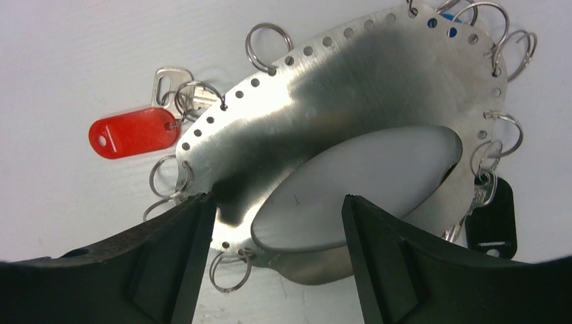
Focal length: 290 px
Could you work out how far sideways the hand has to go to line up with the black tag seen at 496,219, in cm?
Something like 11.3 cm right.

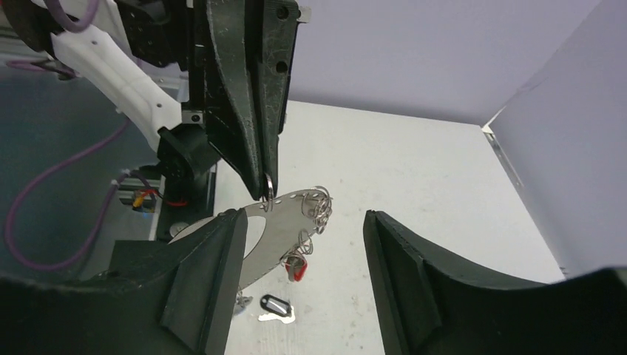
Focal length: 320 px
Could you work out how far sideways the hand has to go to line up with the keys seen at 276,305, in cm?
Something like 4.8 cm left.

